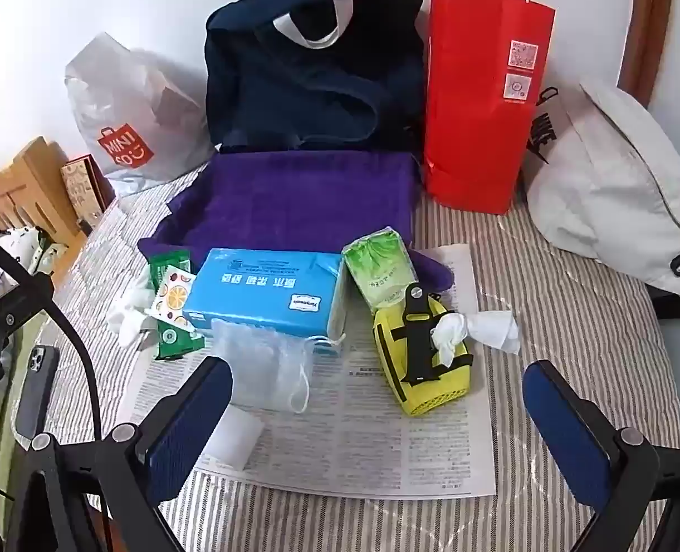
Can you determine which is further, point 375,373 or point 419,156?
point 419,156

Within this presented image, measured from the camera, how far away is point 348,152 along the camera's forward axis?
1.569ft

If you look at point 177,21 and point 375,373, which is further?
point 177,21

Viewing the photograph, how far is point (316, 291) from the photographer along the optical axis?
1.010 feet

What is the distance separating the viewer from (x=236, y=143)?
50.0cm

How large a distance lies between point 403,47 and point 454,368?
448 mm

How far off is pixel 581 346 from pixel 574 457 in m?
0.294

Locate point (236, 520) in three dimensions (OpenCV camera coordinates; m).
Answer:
(-0.098, 0.216, 0.237)

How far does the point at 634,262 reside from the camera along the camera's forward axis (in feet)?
0.868

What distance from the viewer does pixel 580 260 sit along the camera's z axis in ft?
1.156

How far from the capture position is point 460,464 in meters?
0.241

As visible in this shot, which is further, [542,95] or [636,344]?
[542,95]

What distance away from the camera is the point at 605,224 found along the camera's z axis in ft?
0.917

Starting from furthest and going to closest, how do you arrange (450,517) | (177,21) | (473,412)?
(177,21), (473,412), (450,517)

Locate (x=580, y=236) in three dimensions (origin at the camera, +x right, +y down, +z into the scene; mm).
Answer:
(278, -44, 327)

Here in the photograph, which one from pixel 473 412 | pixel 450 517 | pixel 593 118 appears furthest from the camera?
pixel 593 118

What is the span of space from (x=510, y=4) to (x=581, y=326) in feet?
1.114

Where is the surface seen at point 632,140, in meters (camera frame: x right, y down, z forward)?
(0.292, -0.136, 0.230)

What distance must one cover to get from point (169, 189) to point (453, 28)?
1.757 ft

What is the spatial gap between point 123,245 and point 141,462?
0.544 metres

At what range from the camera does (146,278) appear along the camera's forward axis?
39.6 centimetres

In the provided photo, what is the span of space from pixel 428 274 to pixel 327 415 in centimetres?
17.5

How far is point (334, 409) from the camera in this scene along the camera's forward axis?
294mm
